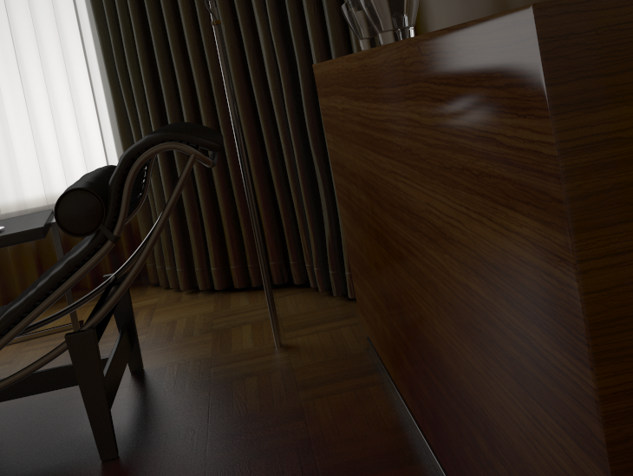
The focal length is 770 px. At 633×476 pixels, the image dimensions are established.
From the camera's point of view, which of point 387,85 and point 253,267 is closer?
point 387,85

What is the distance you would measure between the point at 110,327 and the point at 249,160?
894 mm

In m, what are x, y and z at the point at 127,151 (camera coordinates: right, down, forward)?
(-0.48, -0.22, 1.95)

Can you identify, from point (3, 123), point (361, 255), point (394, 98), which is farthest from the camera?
point (3, 123)

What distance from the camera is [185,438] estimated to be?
2.09 m

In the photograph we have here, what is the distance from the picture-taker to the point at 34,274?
375cm

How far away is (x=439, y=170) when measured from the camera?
108 centimetres

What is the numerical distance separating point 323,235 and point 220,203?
52 centimetres

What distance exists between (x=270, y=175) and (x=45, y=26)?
1.38 metres

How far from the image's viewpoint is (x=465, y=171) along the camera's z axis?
0.95m

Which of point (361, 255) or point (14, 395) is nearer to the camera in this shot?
point (361, 255)

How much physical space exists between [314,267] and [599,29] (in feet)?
8.04

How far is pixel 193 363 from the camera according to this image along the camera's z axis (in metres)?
2.62

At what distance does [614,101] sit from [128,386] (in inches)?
84.2

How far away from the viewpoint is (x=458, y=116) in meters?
0.93

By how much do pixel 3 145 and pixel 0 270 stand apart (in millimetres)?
611

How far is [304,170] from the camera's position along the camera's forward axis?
2.98 m

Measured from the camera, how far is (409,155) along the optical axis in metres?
1.24

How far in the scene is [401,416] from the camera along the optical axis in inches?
78.1

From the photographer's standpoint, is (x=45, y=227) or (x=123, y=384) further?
(x=45, y=227)

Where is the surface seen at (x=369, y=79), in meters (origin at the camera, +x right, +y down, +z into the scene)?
(0.10, -0.30, 1.43)

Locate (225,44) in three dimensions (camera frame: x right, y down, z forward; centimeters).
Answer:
(-37, -79, 307)

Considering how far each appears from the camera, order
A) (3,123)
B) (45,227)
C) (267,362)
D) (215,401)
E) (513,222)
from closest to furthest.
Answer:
(513,222) < (215,401) < (267,362) < (45,227) < (3,123)
